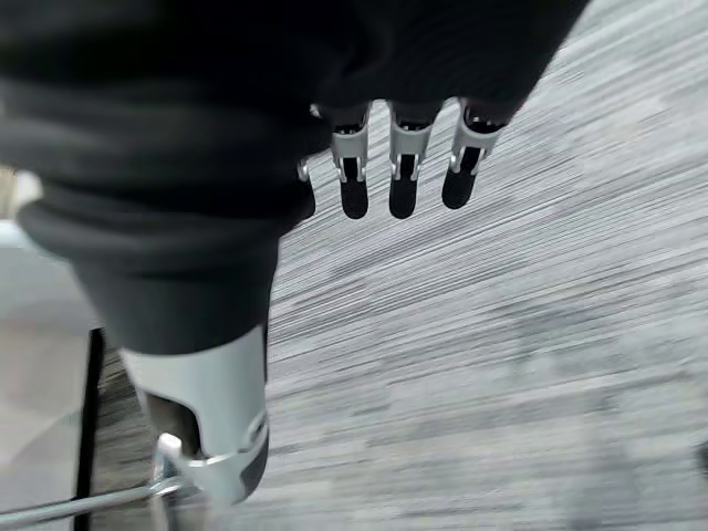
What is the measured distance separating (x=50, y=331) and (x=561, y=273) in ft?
4.652

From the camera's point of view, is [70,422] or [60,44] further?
[70,422]

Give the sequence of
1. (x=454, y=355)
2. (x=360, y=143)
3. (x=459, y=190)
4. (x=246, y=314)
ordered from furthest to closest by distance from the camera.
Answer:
(x=454, y=355), (x=459, y=190), (x=360, y=143), (x=246, y=314)

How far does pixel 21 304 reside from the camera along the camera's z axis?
983 mm

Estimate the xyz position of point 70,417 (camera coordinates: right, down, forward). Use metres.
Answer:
(-0.855, 0.437, 1.113)

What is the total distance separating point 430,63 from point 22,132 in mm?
56

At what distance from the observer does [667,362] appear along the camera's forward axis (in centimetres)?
46.4

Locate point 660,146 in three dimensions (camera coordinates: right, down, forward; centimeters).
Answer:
(47.2, -19.6, 51.2)

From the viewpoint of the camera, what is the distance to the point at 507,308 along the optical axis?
1.906ft

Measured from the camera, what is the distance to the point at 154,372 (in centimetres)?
7.0

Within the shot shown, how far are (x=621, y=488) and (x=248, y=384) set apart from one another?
1.985 ft

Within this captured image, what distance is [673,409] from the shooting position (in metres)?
0.452

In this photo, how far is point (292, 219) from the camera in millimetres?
64

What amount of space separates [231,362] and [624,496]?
0.618 metres

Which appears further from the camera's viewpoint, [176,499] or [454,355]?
[176,499]

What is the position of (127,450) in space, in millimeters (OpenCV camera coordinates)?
(-626, 506, 1040)

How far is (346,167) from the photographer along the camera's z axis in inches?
6.84

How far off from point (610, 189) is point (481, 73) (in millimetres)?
625

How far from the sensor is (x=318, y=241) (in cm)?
83.2

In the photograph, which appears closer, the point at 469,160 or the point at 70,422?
the point at 469,160

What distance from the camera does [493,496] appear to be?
1.760 feet

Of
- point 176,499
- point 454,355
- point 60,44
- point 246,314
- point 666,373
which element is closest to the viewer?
point 60,44

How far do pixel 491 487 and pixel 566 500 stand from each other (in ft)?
0.324
